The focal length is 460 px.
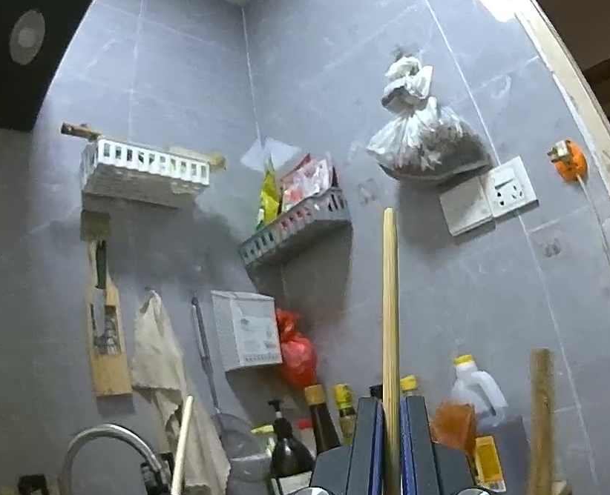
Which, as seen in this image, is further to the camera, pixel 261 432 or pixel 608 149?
pixel 261 432

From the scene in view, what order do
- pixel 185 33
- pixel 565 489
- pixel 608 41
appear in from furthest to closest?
pixel 608 41 > pixel 185 33 > pixel 565 489

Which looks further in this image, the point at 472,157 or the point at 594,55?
the point at 594,55

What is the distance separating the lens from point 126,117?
3.226 ft

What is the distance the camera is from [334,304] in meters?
0.988

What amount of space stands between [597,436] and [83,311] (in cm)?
89.3

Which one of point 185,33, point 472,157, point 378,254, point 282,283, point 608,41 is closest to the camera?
point 472,157

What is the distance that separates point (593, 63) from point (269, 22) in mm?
1473

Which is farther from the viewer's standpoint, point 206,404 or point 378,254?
point 378,254

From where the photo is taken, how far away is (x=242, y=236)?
1.087 meters

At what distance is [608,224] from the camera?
1.966 feet

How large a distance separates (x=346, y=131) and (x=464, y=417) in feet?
2.218

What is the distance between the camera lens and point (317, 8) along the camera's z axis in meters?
1.176

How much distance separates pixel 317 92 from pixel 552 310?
773 mm

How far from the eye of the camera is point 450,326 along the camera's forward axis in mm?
778

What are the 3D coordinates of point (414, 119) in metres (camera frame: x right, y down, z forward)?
(0.192, -0.236, 0.794)

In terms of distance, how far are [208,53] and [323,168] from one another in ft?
1.977

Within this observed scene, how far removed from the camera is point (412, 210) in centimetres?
86.9

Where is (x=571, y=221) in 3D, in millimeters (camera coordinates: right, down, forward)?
(422, -49, 642)

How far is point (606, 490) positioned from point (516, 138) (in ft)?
2.043

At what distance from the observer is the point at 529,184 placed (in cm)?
69.5

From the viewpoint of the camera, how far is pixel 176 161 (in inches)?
34.51

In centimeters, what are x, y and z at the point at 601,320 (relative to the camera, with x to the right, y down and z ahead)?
(45.1, 10.6, 58.7)
